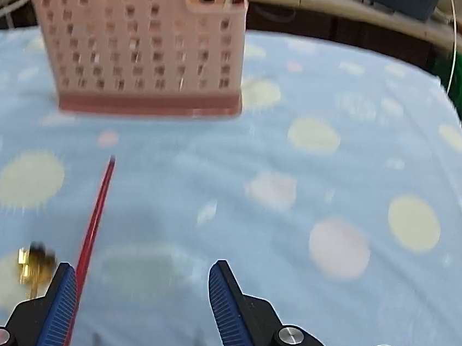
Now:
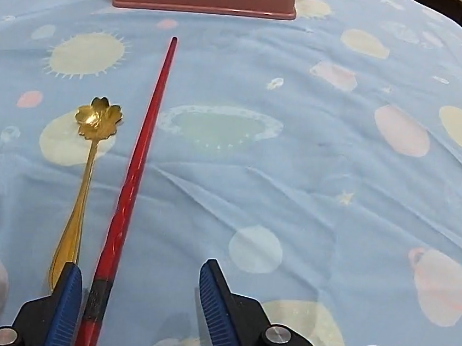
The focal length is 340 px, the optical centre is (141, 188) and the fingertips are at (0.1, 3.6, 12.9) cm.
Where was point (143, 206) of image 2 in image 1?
out of view
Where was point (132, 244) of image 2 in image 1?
out of view
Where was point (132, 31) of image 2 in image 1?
[74, 149]
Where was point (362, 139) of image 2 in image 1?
[292, 269]
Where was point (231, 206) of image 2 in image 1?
out of view
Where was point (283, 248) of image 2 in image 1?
out of view
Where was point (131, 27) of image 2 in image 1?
[73, 143]
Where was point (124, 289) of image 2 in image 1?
out of view
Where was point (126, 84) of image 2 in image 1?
[64, 220]
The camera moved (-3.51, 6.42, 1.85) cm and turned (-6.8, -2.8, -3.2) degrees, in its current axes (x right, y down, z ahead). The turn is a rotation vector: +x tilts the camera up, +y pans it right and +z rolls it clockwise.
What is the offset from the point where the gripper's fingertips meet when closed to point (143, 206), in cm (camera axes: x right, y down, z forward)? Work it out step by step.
Match in image 1: out of view, so can't triangulate
Depth by eye ≈ 16.6 cm
Right of the camera = (x − centre x) × depth ÷ focal length = (143 − 141) × 16.6 ÷ 340 = 0.1 cm
Down from the camera = (y − centre y) × depth ÷ focal length = (206 − 188) × 16.6 ÷ 340 = 0.9 cm
From the fingertips = (right, down, depth) − fingertips = (0.1, 0.9, 16.6) − (0.1, 3.6, 12.9) = (0.0, -2.7, 3.7) cm
Would closing now pinch that exact spot? no
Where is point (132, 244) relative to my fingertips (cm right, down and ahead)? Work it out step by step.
Match in image 1: out of view, so can't triangulate
Depth by eye ≈ 15.4 cm
Right of the camera = (x − centre x) × depth ÷ focal length = (132 − 141) × 15.4 ÷ 340 = -0.4 cm
Down from the camera = (y − centre y) × depth ÷ focal length = (244 − 188) × 15.4 ÷ 340 = 2.5 cm
From the fingertips = (right, down, depth) − fingertips = (-0.4, 2.5, 15.4) − (0.1, 3.6, 12.9) = (-0.5, -1.1, 2.5) cm
Would closing now pinch that exact spot? no
